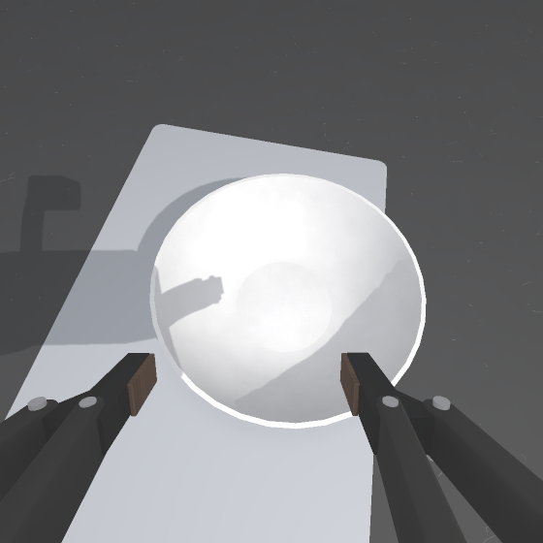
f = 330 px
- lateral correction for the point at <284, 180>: right
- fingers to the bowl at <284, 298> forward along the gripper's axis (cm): 14.6
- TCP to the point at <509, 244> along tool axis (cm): 19.5
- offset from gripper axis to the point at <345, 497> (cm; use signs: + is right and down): [+5.9, +13.2]
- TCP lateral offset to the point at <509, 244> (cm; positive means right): +23.9
